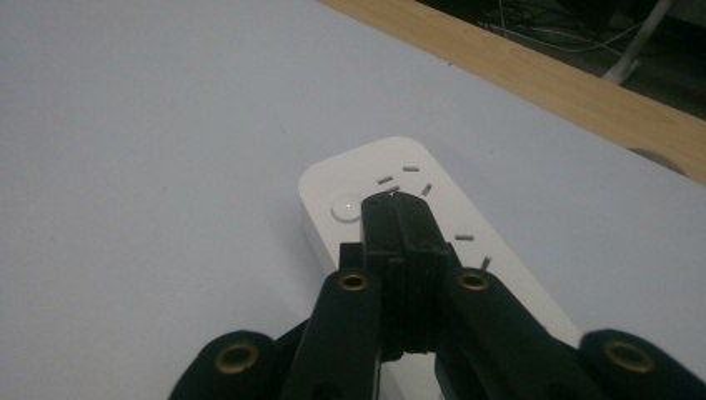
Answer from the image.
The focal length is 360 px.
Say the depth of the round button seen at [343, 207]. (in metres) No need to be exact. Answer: About 0.16 metres
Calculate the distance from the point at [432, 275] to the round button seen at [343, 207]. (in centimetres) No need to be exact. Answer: About 9 centimetres
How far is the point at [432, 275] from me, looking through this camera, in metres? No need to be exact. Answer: About 0.07 metres
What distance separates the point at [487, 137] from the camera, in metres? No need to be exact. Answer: About 0.23 metres
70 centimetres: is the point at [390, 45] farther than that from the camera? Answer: No
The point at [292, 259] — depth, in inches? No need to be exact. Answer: About 7 inches
